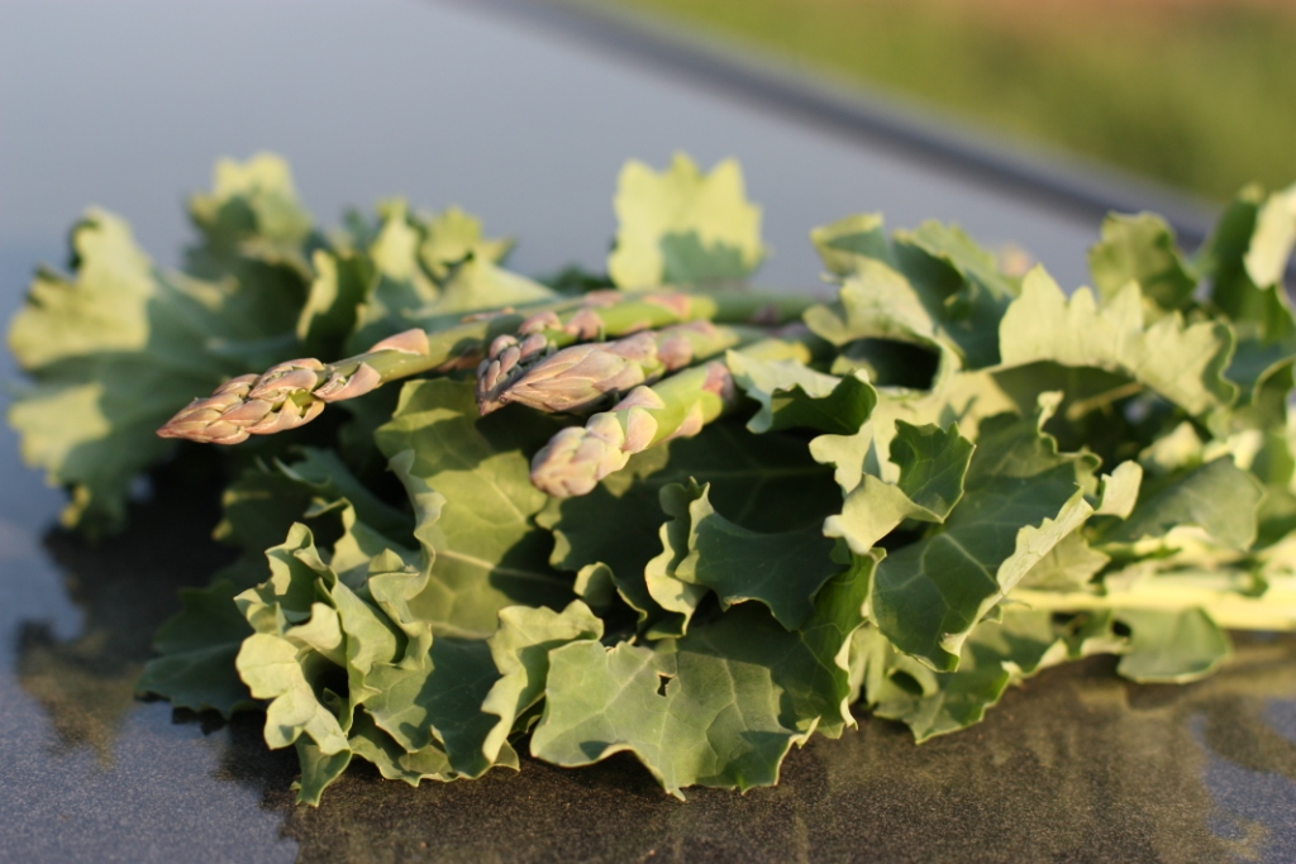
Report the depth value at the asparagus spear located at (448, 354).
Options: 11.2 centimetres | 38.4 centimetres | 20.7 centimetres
38.4 centimetres
